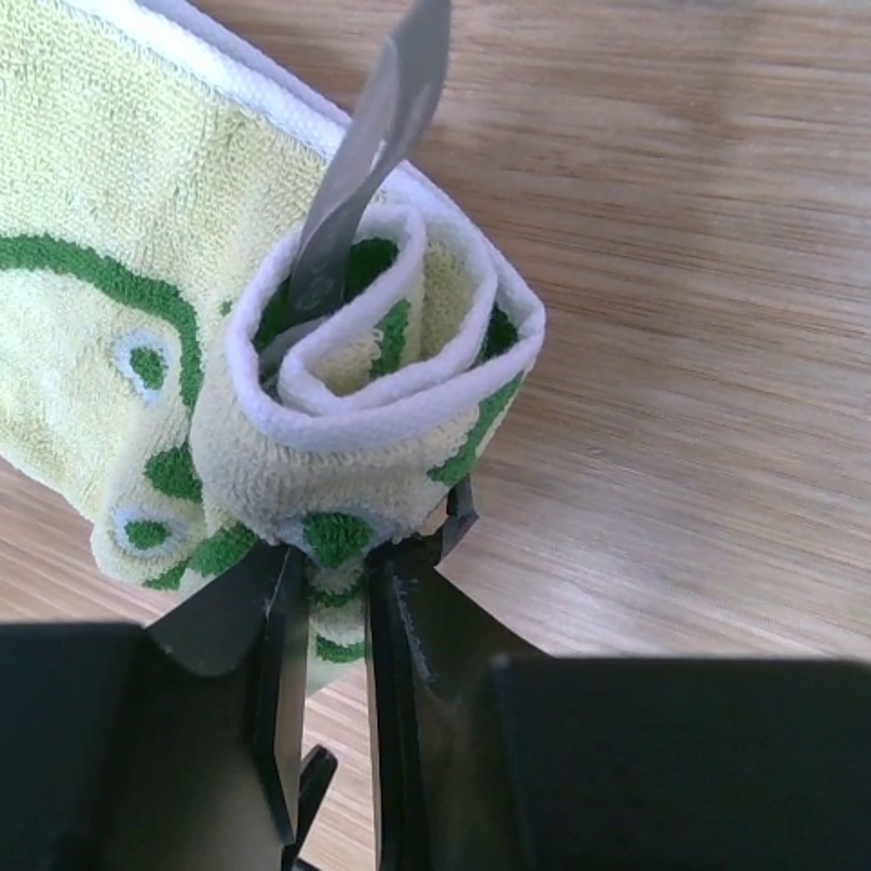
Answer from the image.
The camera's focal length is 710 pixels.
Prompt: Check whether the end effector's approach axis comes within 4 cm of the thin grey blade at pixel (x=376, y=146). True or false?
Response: false

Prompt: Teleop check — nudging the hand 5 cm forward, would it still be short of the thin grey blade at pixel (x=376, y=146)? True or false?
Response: false

